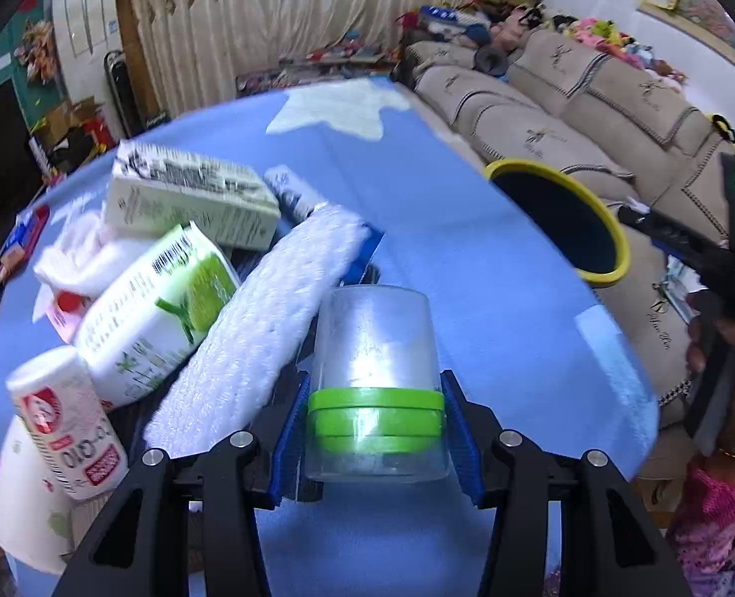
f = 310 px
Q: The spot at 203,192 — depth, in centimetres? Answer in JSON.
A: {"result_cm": 15.3}
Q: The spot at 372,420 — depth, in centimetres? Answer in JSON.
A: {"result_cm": 8.7}
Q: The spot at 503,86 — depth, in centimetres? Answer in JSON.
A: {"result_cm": 135.6}
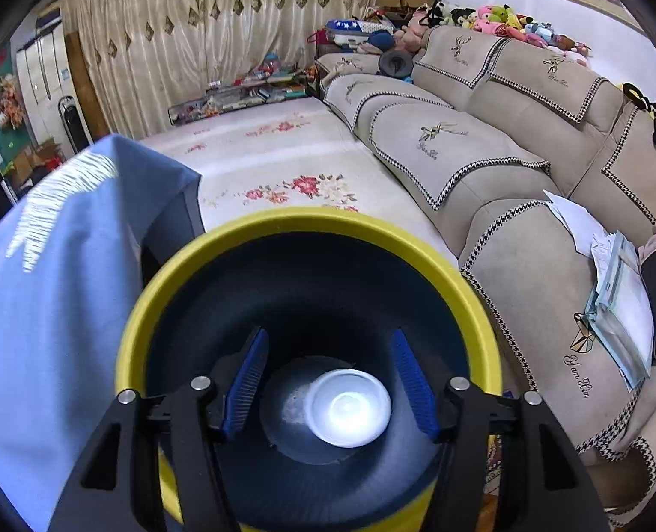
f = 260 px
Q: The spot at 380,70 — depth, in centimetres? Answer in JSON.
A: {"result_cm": 140.6}
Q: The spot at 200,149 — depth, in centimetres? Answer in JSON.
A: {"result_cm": 136.0}
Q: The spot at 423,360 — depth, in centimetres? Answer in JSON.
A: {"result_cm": 8.3}
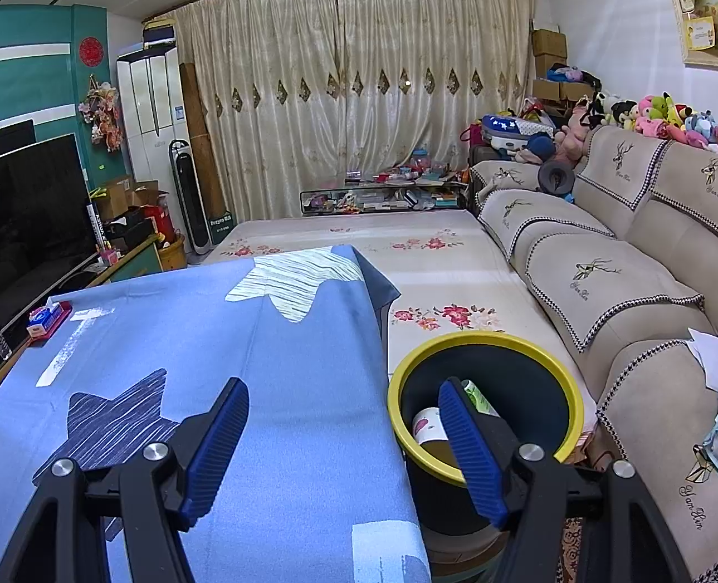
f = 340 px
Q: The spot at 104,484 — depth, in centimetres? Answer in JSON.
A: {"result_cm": 5.8}
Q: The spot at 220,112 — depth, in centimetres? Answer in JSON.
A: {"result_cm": 248.7}
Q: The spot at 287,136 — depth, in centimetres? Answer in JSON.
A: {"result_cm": 263.7}
